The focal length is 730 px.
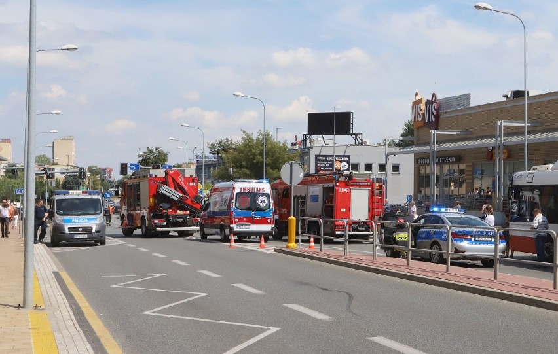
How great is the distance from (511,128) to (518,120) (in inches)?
25.7

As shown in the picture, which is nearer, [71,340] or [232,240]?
[71,340]

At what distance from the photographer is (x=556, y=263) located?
12.4m

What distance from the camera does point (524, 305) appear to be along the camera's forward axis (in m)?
11.4

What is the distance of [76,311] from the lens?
1072 cm

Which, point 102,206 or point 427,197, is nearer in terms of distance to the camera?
point 102,206

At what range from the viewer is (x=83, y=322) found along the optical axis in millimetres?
9789

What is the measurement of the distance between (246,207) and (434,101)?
26405mm

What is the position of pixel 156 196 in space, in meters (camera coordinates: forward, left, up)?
(33.75, 5.64, -0.90)

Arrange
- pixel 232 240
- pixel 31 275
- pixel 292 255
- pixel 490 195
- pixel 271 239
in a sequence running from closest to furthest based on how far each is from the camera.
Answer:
pixel 31 275, pixel 292 255, pixel 232 240, pixel 271 239, pixel 490 195

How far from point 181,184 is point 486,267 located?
18.3m

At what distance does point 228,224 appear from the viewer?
29.2 m

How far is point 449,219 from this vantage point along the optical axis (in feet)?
64.3

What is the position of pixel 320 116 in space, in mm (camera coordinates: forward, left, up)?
(79688, -4512, 6608)

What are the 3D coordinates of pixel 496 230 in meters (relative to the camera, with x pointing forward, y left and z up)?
(14.31, -4.23, -1.03)

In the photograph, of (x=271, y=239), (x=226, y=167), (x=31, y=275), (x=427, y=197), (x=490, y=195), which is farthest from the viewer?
(x=226, y=167)

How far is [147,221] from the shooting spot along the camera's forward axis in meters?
34.3

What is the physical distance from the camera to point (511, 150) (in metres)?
42.6

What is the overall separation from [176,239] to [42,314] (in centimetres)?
2252

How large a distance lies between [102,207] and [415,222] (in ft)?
42.6

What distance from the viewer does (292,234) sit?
77.9 ft

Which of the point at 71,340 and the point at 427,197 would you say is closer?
the point at 71,340

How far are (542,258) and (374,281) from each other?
12.2 feet
